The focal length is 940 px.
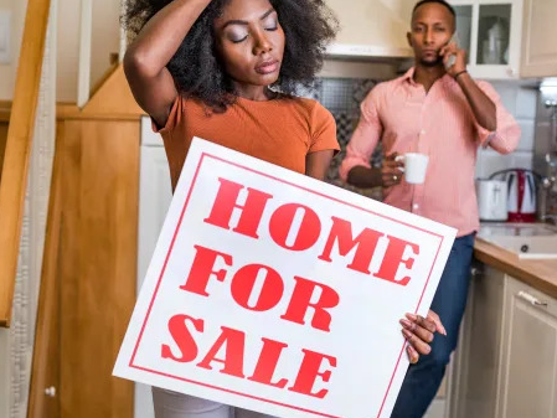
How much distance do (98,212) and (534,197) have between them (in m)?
1.67

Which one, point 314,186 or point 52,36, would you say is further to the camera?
point 52,36

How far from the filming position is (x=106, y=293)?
123 inches

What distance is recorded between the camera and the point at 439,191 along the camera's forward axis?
117 inches

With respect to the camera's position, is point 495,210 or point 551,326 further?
point 495,210

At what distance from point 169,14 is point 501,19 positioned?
2150 mm

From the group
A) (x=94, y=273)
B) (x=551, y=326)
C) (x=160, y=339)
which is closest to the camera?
(x=160, y=339)

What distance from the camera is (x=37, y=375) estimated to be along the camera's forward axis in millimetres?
2689

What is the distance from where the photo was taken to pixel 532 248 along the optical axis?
10.7 ft

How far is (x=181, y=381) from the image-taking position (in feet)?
4.81

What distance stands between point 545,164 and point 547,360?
1.28m

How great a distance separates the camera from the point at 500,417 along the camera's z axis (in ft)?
9.42

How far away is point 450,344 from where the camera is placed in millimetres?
3043

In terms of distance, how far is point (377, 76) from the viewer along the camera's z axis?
3.73m

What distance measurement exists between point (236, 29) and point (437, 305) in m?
1.66

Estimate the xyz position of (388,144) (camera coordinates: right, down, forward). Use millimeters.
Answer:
(361, -211, 3063)

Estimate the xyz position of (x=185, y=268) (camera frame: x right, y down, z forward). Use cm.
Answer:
(-14, 9, 145)

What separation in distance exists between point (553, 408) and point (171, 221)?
146 centimetres

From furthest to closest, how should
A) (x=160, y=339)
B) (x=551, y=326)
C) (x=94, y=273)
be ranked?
(x=94, y=273), (x=551, y=326), (x=160, y=339)

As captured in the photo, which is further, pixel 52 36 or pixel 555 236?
pixel 555 236

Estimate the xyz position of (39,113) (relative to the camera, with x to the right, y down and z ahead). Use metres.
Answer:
(-0.65, -0.26, 2.54)

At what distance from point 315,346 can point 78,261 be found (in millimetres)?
1745

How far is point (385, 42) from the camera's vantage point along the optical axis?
3.32 metres
